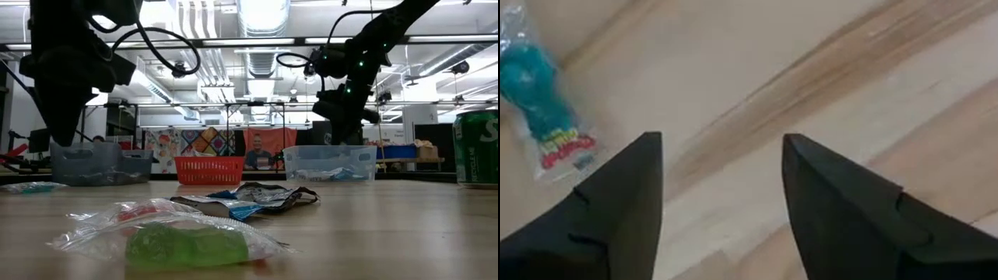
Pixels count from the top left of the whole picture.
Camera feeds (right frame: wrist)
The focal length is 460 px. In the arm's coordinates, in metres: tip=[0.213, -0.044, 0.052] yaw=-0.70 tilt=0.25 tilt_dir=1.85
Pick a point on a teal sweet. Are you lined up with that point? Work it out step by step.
Teal sweet: at (532, 90)
Going straight down, the gripper lands at: (746, 88)
Gap right in the picture ≈ -0.086 m
Gap up in the picture ≈ -0.004 m
Picture right, in the arm's axes = (cos(yaw), sin(yaw)) = (cos(-0.70), sin(-0.70)) = (0.765, -0.644)
Picture up, in the arm's axes = (-sin(yaw), cos(yaw)) = (0.644, 0.765)
Move = gap right · picture right + gap up · picture up = -0.086 · (0.765, -0.644) + (-0.004) · (0.644, 0.765) = (-0.068, 0.052) m
Goal = tip + move = (0.213, -0.044) + (-0.068, 0.052) = (0.145, 0.008) m
Distance to move = √((-0.068)² + 0.052²) = 0.086 m
Lined up (within 0.02 m)? 0.086 ≥ 0.02, so no
